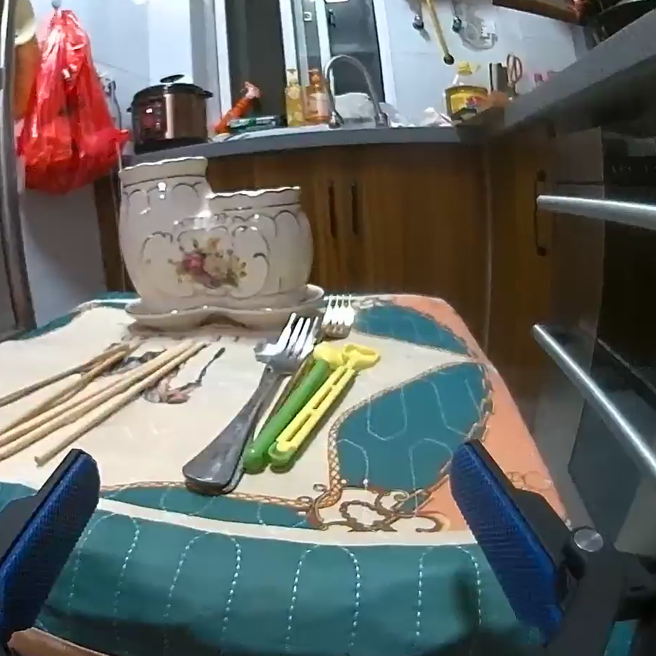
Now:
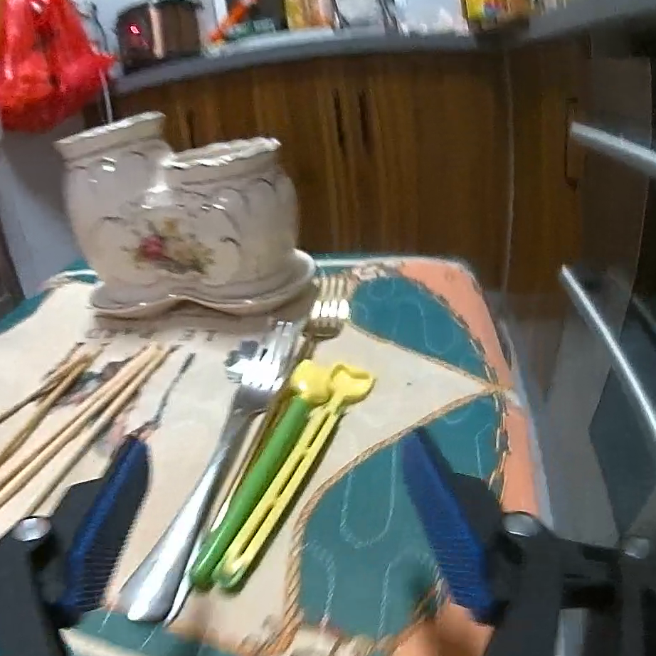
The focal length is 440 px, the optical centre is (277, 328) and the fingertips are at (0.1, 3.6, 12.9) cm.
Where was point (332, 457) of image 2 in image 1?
[353, 396]
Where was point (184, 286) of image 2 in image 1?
[216, 300]
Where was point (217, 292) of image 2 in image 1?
[244, 303]
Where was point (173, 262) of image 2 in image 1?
[210, 278]
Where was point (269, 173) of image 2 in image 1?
[294, 207]
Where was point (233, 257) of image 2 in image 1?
[262, 272]
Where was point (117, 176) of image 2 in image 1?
[167, 201]
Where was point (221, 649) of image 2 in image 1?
[279, 504]
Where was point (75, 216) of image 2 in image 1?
[126, 233]
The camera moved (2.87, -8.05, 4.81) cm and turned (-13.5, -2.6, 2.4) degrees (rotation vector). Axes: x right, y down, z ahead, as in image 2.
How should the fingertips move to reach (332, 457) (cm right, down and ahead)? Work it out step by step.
Same point in image 1: (353, 396)
Lens distortion: small
Corrected for the turn = (353, 396) rotated by (13.5, 2.6, -2.4) degrees = (374, 288)
Parallax in y = 288 − 457 = -169 px
Pixels from centre = 288 − 328 = -40 px
Depth = (focal length × move down − pixels from centre × move ahead) ÷ parallax = (440 × (-8.05) − (-40) × 4.81) ÷ (-169) = (-3542 − (-192.4)) ÷ (-169) = -3349.6 ÷ (-169) = 19.8 cm
Right of the camera ≈ 2.6 cm
Down from the camera ≈ 6.0 cm
From the fingertips = (right, down, depth) − fingertips = (2.6, 6.0, 19.8) − (0.1, 3.6, 12.9) = (2.5, 2.4, 6.9) cm
Would closing now pinch that exact spot? no
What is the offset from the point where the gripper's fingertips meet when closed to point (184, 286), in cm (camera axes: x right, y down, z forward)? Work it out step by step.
Same point in image 1: (216, 300)
Lens distortion: small
Corrected for the turn = (216, 300) rotated by (13.5, 2.6, -2.4) degrees = (231, 195)
Parallax in y = 195 − 286 = -91 px
Pixels from centre = 195 − 328 = -133 px
Depth = (focal length × move down − pixels from centre × move ahead) ÷ parallax = (440 × (-8.05) − (-133) × 4.81) ÷ (-91) = (-3542 − (-639.73)) ÷ (-91) = -2902.27 ÷ (-91) = 31.9 cm
Right of the camera ≈ -6.9 cm
Down from the camera ≈ -3.1 cm
From the fingertips = (right, down, depth) − fingertips = (-6.9, -3.1, 31.9) − (0.1, 3.6, 12.9) = (-7.0, -6.7, 19.0) cm
Would closing now pinch that exact spot? no
